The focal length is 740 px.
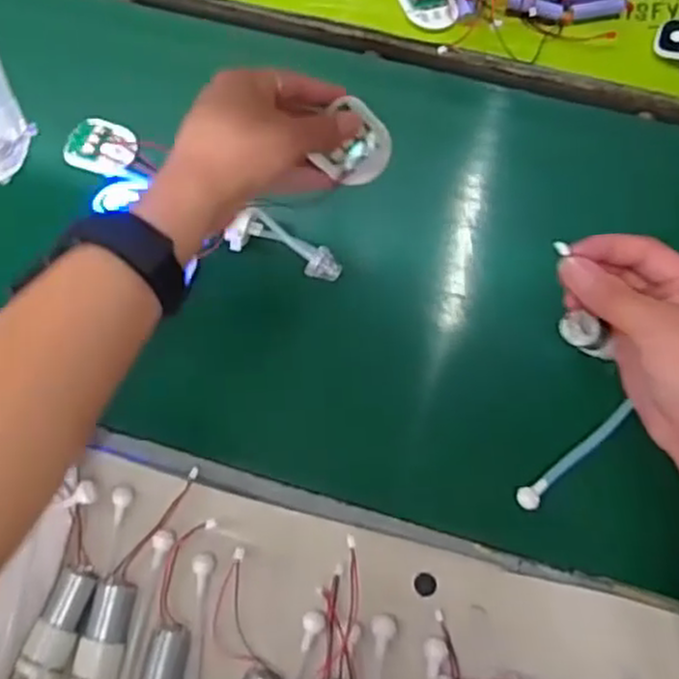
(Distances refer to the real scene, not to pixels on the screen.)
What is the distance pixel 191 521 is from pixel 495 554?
0.195 m

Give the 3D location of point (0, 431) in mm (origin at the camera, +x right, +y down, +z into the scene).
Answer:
(-139, 35, 297)

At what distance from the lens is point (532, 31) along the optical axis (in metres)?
0.667

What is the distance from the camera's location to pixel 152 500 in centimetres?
48.8

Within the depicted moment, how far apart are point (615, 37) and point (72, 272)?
0.553 meters

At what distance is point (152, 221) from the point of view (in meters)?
0.350

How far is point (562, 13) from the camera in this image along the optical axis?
2.206 feet

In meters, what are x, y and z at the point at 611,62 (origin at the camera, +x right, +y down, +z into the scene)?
(0.245, -0.257, 0.664)

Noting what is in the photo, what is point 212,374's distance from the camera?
66.5cm

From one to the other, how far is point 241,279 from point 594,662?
39.1cm

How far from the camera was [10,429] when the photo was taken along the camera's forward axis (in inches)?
11.83

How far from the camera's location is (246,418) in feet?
2.239

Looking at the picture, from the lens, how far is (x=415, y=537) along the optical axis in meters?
0.497

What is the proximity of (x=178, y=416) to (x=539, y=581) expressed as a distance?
31.6 cm

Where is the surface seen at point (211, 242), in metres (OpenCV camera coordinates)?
(-0.101, -0.078, 0.552)

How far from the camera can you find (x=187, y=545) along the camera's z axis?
1.586 feet
